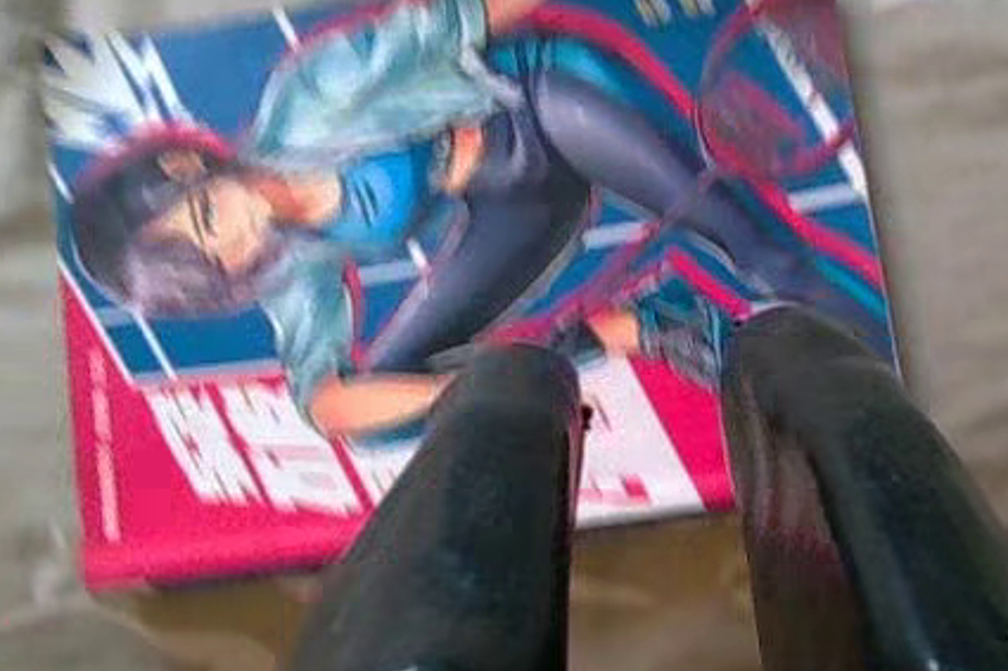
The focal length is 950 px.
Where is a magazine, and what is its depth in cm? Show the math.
Pixel: (582, 152)
Endpoints: (64, 310), (869, 191)
Size in pixels = sqrt((869 - 64)^2 + (310 - 191)^2) = 814 px
True size ≈ 20.6 cm
Distance = focal length * true size / size in pixels = 950 * 20.6 / 814 = 24.0 cm
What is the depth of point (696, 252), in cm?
23.1
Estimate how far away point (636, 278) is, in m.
0.231
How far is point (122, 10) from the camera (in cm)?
24.8
